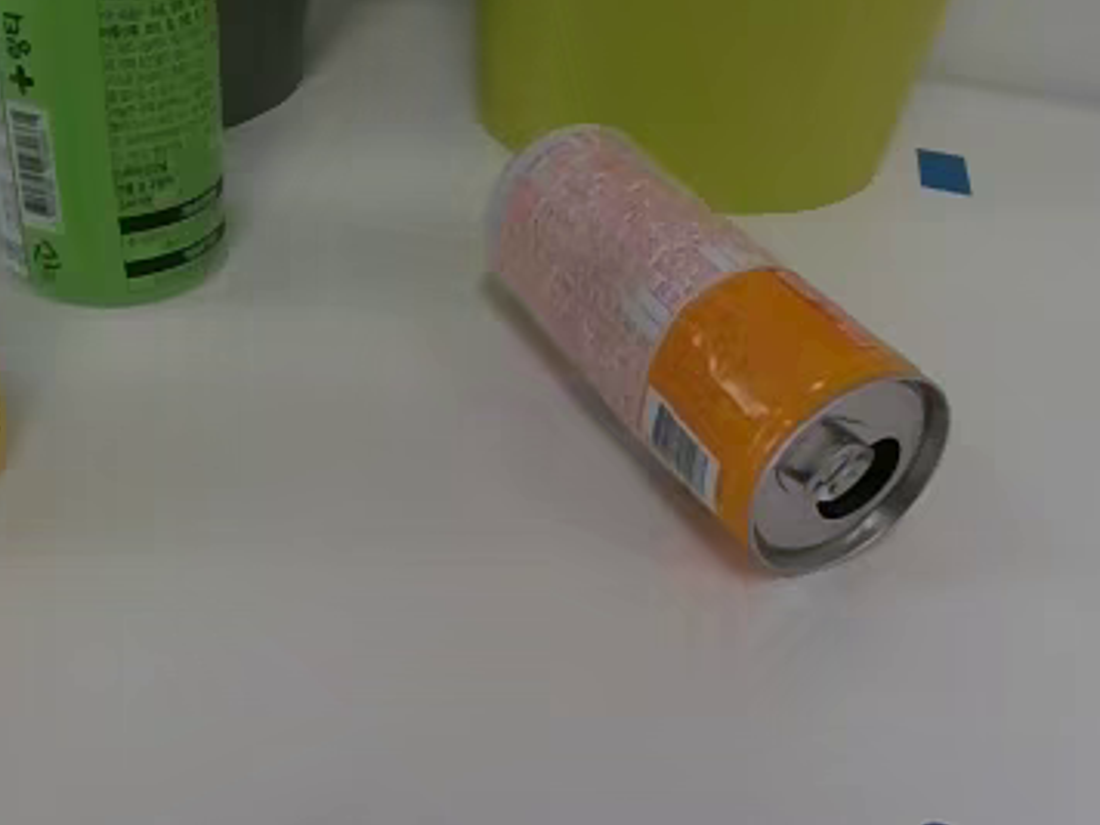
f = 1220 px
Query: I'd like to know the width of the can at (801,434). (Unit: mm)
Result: Something like 51mm.
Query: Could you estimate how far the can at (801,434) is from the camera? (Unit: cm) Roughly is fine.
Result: It's 24cm away.
